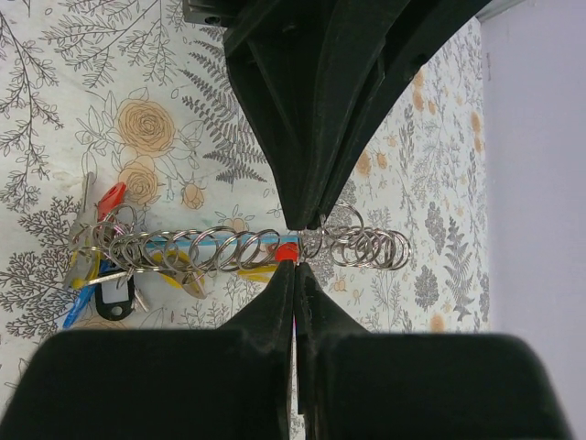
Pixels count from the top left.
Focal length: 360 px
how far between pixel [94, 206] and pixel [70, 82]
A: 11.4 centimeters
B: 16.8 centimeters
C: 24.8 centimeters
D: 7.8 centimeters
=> D
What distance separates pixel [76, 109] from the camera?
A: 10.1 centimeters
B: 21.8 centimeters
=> B
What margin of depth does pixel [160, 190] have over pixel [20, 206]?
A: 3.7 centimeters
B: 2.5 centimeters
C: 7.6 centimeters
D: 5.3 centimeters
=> D
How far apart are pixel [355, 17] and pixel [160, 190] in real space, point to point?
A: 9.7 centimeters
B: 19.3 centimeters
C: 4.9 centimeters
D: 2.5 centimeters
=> B
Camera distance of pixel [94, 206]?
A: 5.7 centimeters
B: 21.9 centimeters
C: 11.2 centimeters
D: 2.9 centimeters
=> B
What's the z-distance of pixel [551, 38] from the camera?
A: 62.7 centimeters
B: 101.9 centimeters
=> A
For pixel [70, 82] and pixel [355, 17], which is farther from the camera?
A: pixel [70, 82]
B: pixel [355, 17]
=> A
